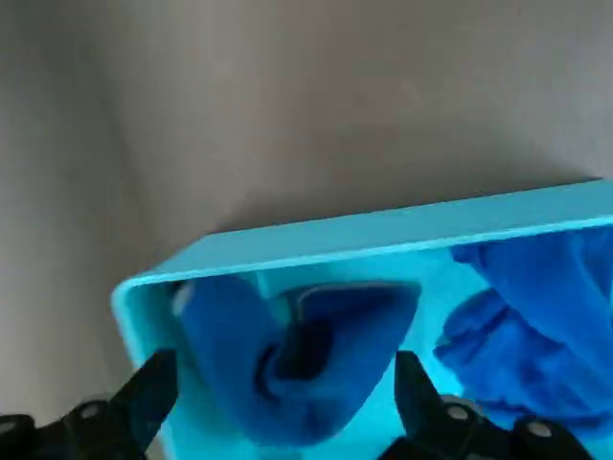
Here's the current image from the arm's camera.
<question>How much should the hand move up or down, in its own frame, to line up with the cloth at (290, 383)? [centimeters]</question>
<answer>4 cm down.</answer>
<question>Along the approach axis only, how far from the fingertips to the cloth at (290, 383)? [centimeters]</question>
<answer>5 cm.</answer>
